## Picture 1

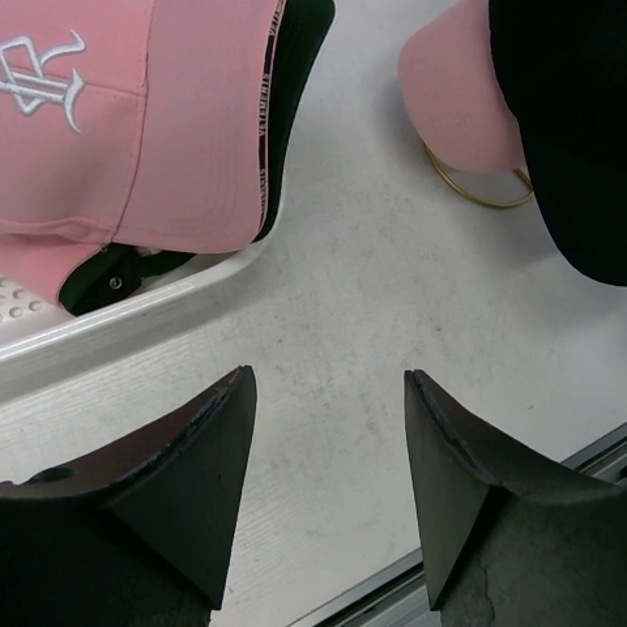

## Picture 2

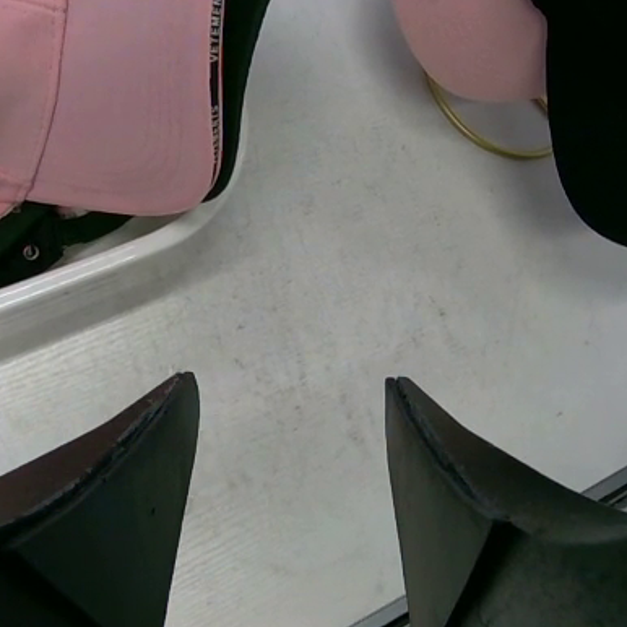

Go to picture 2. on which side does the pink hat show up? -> right
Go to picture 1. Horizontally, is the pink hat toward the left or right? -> left
